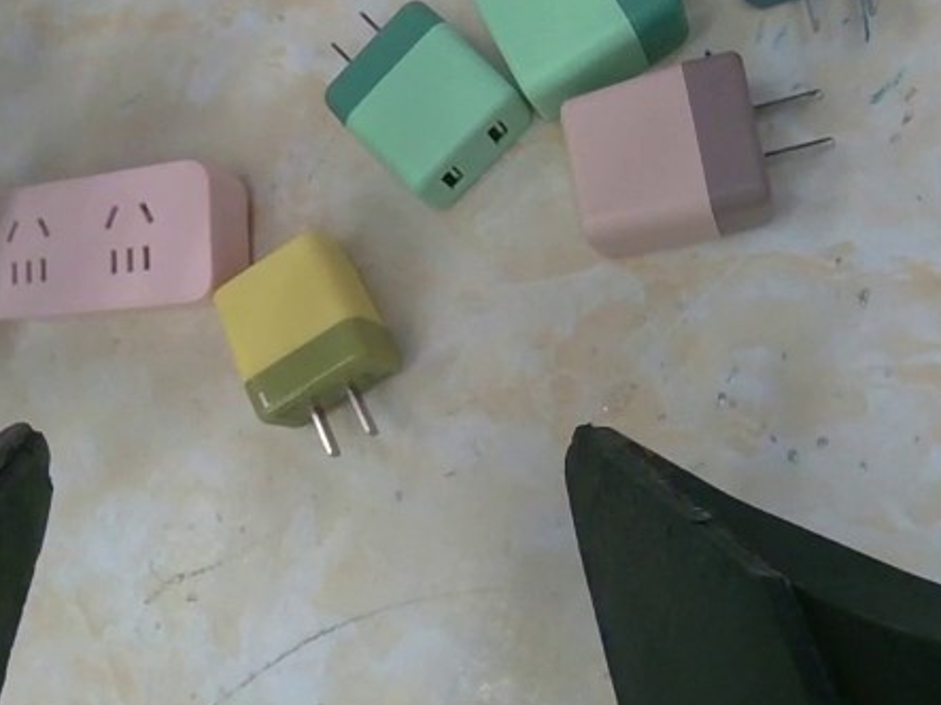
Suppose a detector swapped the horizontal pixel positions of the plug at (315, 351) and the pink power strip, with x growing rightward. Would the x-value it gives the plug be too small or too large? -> too small
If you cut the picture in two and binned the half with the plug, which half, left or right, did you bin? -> left
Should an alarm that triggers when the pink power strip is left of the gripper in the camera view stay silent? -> no
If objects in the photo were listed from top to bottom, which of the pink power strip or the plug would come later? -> the plug
